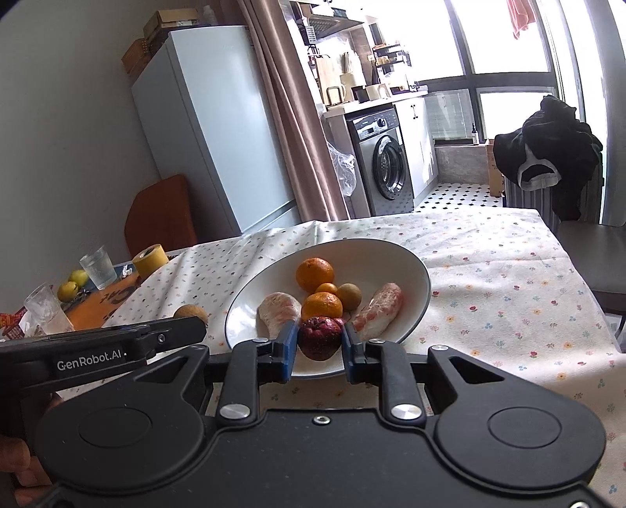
the surface at (527, 86) depth beyond the white bowl at (407, 269) (mm) = 1349
the yellow tape roll at (150, 259) camera range (mm) = 550
measured depth of the small brown fruit at (349, 296) (mm) = 288
more distant: the surface at (247, 397) or the dark red fruit at (319, 337) = dark red fruit at (319, 337)
the surface at (150, 154) distance from lens (mm) = 1216
viewer distance to the surface at (501, 68) (mm) = 1705
depth to the surface at (314, 340) (mm) = 124
the surface at (438, 30) z-depth (mm) = 1837
